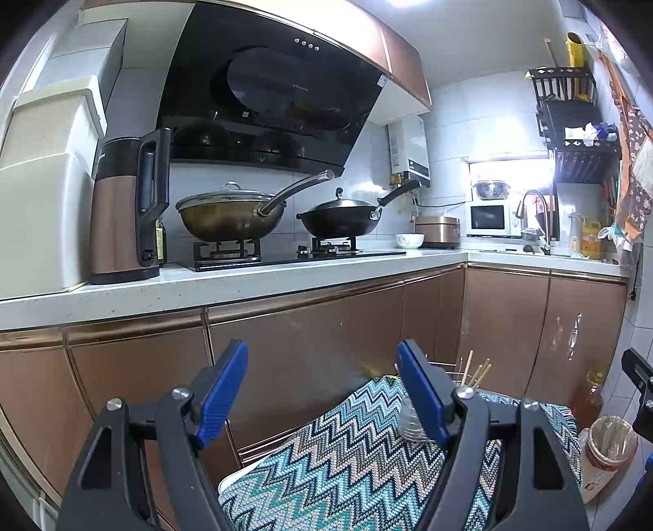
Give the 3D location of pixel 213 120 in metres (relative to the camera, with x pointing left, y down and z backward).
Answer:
(0.382, -0.537, -0.687)

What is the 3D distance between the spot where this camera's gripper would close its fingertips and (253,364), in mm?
350

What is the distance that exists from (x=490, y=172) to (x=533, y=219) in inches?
18.82

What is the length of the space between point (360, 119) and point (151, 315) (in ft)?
3.594

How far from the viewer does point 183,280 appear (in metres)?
0.342

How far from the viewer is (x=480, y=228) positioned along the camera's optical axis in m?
1.447

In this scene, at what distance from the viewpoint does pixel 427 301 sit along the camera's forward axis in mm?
834

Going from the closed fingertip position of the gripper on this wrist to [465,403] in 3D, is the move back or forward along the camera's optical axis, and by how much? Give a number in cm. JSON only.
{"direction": "back", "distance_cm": 5.9}

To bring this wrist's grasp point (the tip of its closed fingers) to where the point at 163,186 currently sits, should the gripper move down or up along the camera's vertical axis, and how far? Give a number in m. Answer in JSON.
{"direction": "up", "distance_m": 0.176}

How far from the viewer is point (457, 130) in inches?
57.58

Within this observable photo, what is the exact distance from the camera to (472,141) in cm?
139.9

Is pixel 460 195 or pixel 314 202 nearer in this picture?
pixel 314 202

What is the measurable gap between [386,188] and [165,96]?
136.1 centimetres

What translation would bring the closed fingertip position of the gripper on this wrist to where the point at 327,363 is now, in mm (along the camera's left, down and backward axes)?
(-9, 167, -416)

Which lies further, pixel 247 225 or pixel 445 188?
pixel 445 188

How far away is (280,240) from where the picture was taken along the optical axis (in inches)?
42.98

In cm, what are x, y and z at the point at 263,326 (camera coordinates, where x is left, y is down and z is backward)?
(10.7, 9.3, -43.8)

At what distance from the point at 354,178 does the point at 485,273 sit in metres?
0.873

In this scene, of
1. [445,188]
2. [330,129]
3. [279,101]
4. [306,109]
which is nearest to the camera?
[279,101]

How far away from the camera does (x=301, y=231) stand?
115.4cm

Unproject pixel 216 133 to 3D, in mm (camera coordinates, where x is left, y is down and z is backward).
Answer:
(384, -507, -738)

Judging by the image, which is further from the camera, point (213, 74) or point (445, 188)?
point (445, 188)

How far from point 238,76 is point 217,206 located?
42.4cm

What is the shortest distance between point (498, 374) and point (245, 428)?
1189mm

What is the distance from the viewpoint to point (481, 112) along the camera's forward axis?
4.185 feet

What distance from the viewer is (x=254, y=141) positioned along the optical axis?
0.846 m

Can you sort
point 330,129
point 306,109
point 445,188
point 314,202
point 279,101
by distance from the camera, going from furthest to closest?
point 445,188 → point 314,202 → point 330,129 → point 306,109 → point 279,101
